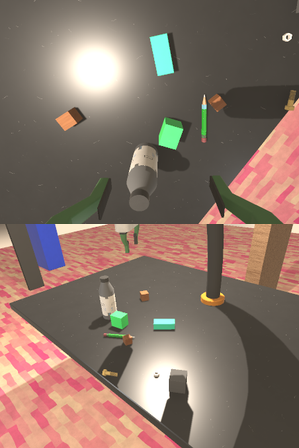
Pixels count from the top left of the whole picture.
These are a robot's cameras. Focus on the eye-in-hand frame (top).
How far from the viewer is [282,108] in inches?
15.09

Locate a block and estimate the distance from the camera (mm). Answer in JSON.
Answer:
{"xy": [170, 133], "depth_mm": 367}

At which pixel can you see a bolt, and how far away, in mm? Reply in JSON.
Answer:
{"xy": [290, 101], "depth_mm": 367}

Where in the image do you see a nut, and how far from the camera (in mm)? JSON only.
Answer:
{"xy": [288, 38], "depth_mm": 341}

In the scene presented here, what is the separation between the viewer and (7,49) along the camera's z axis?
14.91 inches

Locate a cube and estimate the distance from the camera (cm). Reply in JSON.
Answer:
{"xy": [217, 102], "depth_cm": 36.4}

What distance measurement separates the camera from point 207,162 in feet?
1.41

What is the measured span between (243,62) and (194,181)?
28.3 cm

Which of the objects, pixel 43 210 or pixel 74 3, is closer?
pixel 74 3

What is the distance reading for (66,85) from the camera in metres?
0.39

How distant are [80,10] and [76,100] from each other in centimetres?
17.1

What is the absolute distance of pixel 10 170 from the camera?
18.17 inches

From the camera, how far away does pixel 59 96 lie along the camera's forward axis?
0.40 meters

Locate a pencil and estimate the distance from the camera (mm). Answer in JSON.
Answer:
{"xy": [203, 119], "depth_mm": 389}

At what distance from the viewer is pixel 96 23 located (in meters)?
0.35

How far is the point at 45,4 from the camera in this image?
1.151 ft

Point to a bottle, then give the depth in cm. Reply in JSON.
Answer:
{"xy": [142, 176], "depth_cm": 31.4}

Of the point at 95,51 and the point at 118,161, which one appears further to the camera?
the point at 118,161

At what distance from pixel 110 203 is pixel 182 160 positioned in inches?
8.32

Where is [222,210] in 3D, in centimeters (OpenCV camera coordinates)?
(4.5, 6.1, 11.7)

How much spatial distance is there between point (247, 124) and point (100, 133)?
0.32 metres

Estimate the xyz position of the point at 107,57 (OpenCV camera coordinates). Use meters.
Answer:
(-0.081, -0.105, 0.373)
